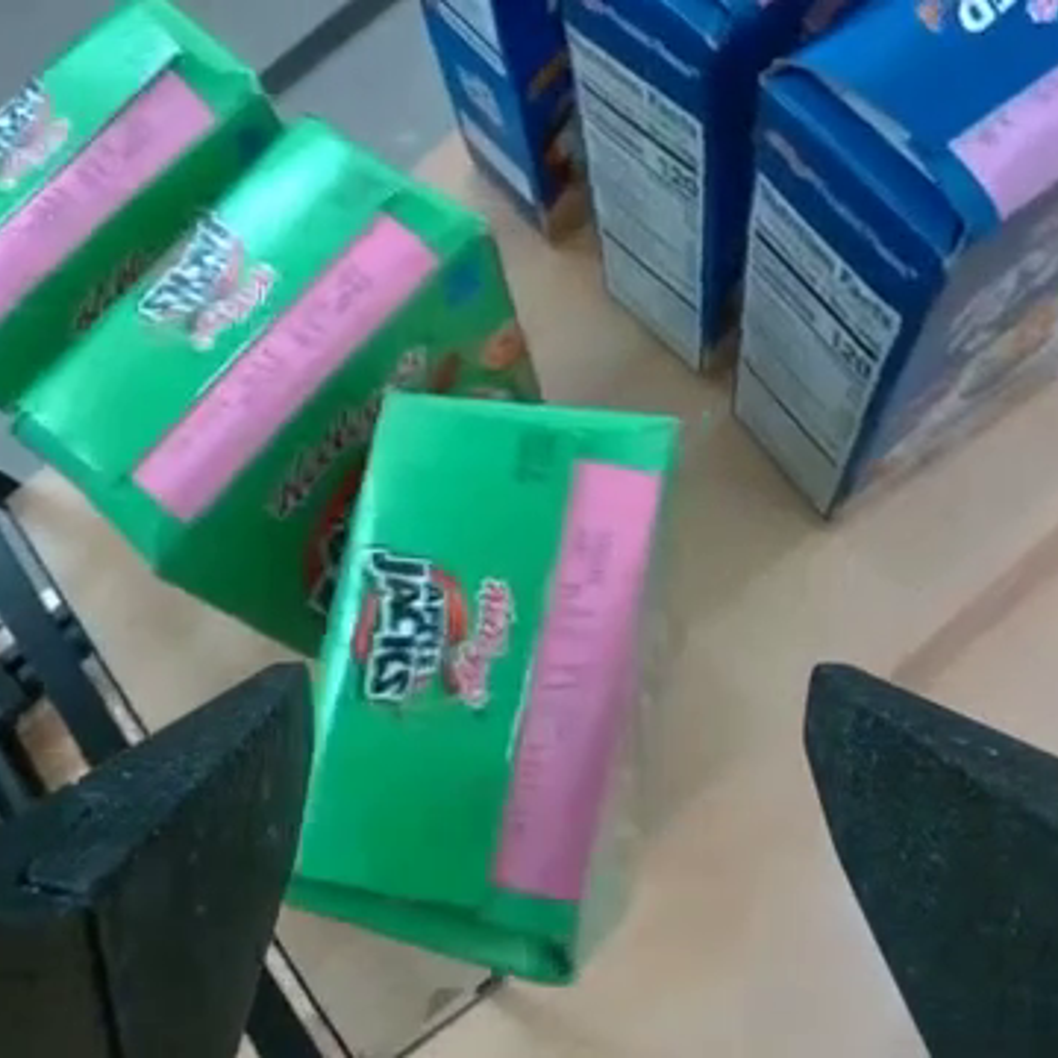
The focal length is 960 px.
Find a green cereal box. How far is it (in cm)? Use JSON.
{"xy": [327, 298], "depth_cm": 14.1}
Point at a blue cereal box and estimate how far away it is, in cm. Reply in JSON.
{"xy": [1000, 136], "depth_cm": 12.5}
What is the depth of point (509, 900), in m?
0.108
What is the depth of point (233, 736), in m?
0.084
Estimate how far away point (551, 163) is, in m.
0.248
